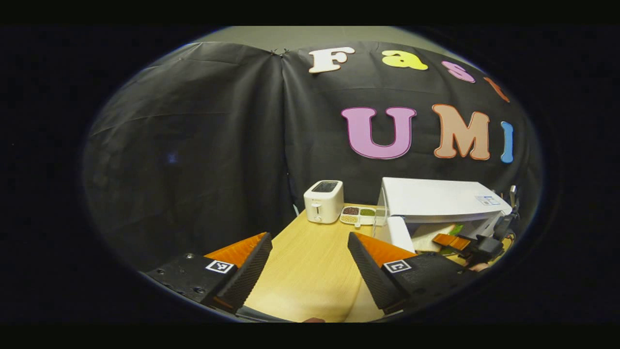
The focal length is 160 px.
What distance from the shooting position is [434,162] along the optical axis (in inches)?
20.48

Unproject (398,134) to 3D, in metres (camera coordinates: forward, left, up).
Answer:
(0.550, -0.367, 0.201)

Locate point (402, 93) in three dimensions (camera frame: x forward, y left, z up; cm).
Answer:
(48.0, -38.8, 39.8)

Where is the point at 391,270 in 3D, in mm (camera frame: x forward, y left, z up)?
(64, -46, -61)

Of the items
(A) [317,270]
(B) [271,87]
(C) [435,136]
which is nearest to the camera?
(A) [317,270]

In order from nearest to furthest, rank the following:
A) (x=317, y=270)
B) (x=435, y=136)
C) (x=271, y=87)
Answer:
(x=317, y=270) < (x=435, y=136) < (x=271, y=87)

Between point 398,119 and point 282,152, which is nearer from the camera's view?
point 398,119

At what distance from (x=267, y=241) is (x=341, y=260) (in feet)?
1.27

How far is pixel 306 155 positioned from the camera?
0.74m

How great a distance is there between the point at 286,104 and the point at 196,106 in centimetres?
44.4

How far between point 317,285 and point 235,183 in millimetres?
530

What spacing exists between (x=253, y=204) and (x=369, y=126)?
25.97 inches

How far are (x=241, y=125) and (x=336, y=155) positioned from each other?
0.45 m

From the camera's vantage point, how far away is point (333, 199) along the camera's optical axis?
1.806 ft

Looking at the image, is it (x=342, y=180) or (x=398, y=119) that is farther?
(x=342, y=180)

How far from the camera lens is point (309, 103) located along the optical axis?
0.66 meters

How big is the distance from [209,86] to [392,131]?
0.78 meters

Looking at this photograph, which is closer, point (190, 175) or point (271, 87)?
point (190, 175)

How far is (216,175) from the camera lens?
52.3 cm

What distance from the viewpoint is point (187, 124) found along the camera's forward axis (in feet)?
1.27

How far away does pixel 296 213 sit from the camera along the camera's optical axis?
93.3cm

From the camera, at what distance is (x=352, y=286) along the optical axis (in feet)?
0.98

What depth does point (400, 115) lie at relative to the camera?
0.52 m
